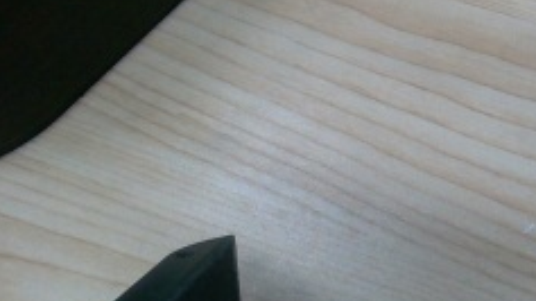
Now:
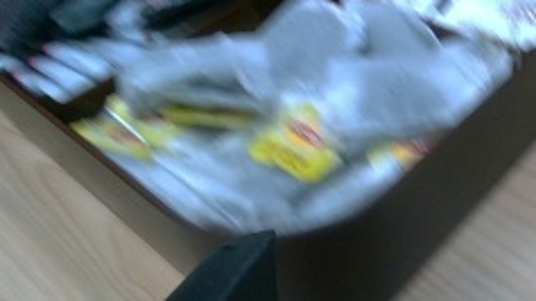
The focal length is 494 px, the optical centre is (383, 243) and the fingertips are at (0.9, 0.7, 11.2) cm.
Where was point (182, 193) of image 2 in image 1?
out of view
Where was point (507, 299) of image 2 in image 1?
[216, 90]
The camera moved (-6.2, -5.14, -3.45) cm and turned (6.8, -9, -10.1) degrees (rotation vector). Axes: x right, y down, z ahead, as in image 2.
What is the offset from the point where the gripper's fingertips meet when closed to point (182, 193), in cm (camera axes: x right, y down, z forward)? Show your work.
Same point in image 1: out of view, so can't triangulate
Estimated depth ~ 14.9 cm
Right of the camera = (x - centre x) * depth / focal length = (182 - 383) * 14.9 / 494 = -6.1 cm
Down from the camera = (y - centre y) * depth / focal length = (193 - 243) * 14.9 / 494 = -1.5 cm
Offset = (right, down, depth) - fingertips = (-6.1, -1.5, 14.9) - (0.9, 0.7, 11.2) = (-7.0, -2.2, 3.7) cm
Would the fingertips close on that exact spot? no
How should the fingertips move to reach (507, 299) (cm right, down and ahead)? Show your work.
Same point in image 1: (216, 90)
Lens distortion: small
Without the rotation = (216, 90) rotated by (-6.8, 9, 10.1) degrees = (324, 138)
Shift in x = 324 - 507 = -183 px
Pixels from centre = 324 - 383 = -59 px
Depth = (focal length * move right - pixels from centre * move ahead) / shift = (494 * (-6.2) - (-59) * (-3.45)) / (-183) = (-3062.8 - 203.55) / (-183) = -3266.35 / (-183) = 17.8 cm
Right of the camera = (x - centre x) * depth / focal length = (507 - 383) * 17.8 / 494 = 4.5 cm
Down from the camera = (y - centre y) * depth / focal length = (299 - 243) * 17.8 / 494 = 2.0 cm
Offset = (right, down, depth) - fingertips = (4.5, 2.0, 17.8) - (0.9, 0.7, 11.2) = (3.6, 1.3, 6.6) cm
Would the fingertips close on that exact spot? no
